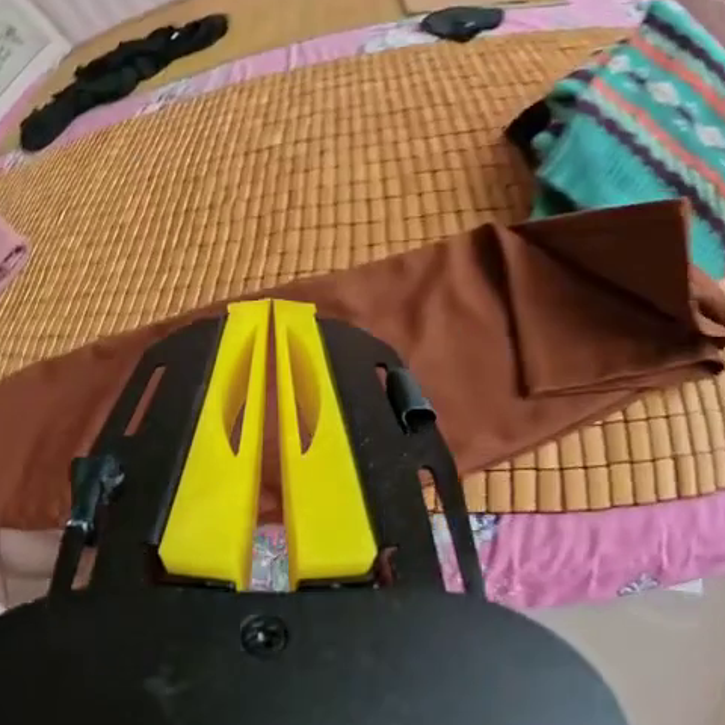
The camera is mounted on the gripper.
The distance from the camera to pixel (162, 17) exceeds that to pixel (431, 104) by 47.3 centimeters.
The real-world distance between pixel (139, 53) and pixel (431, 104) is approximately 83.8 centimeters.
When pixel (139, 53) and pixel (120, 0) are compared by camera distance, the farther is pixel (120, 0).
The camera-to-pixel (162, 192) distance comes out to 60.1 centimeters.
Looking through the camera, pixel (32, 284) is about 57.8 centimeters away.
